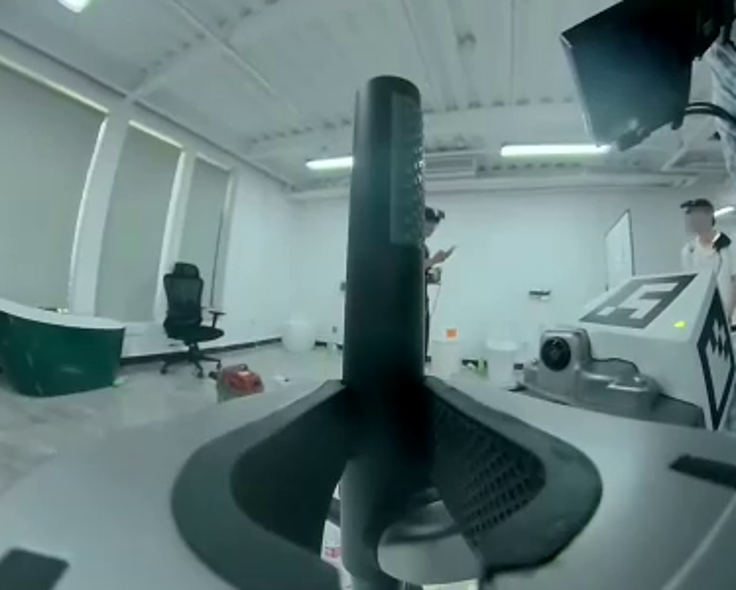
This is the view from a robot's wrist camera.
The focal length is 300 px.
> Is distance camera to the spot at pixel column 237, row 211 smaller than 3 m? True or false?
False.
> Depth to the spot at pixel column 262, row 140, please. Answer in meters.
3.74 m or so.
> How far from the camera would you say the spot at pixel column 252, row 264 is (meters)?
4.56 m, roughly.
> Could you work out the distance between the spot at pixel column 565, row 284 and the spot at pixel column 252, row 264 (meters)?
They're about 4.80 m apart.
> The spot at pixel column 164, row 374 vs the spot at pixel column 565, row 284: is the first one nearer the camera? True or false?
True.
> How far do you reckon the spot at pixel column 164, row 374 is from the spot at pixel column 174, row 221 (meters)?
Roughly 1.83 m in a straight line.
